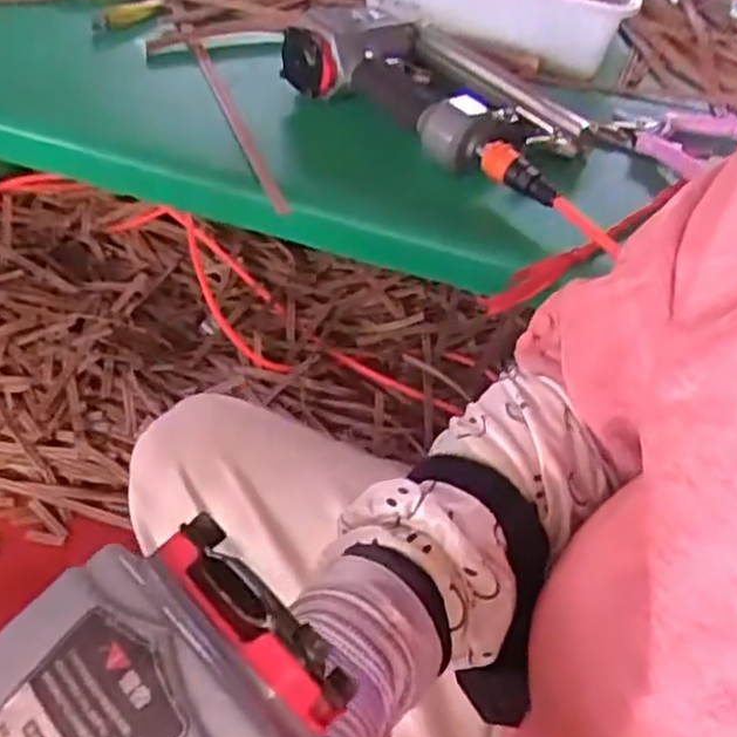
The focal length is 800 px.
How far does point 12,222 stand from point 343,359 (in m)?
0.617

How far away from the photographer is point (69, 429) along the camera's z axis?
1031mm

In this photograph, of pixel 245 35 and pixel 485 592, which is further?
pixel 245 35

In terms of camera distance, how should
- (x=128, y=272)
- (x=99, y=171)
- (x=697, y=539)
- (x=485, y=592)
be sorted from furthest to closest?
1. (x=128, y=272)
2. (x=99, y=171)
3. (x=485, y=592)
4. (x=697, y=539)

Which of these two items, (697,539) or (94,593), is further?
(697,539)

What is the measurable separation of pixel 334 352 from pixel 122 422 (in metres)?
0.317

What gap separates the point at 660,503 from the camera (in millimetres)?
222

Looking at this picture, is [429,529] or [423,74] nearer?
[429,529]

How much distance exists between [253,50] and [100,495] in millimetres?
564

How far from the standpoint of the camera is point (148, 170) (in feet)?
2.103

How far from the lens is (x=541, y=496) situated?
0.336m

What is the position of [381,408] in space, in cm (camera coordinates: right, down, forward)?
(1.8, 5.5, 109.8)

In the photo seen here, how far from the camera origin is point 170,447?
20.36 inches

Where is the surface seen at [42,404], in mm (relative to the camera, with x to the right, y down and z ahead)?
(-426, 48, 1051)

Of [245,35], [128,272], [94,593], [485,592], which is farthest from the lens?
[128,272]

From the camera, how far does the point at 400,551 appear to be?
30.0 cm

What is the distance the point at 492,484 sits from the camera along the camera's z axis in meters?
0.332

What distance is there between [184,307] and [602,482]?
37.87 inches

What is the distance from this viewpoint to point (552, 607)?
11.35 inches

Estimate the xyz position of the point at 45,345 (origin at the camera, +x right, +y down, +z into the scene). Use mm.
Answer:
(-444, -32, 1104)

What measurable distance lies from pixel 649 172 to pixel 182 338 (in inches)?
28.46

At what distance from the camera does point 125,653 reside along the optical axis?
0.152 m
